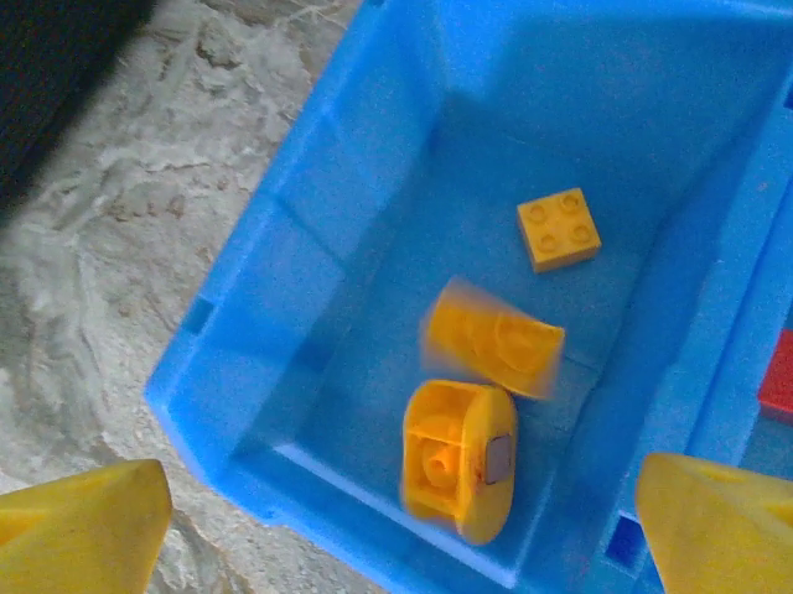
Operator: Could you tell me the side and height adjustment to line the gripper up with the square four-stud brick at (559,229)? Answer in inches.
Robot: Right: 3.1 in; up: 0.1 in
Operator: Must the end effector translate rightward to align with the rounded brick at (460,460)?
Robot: Yes
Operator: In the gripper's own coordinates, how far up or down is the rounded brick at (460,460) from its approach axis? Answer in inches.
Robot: Down: 2.4 in
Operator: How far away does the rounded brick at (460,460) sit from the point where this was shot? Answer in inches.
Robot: 7.1 in
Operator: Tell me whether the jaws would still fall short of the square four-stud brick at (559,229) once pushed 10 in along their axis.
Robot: No
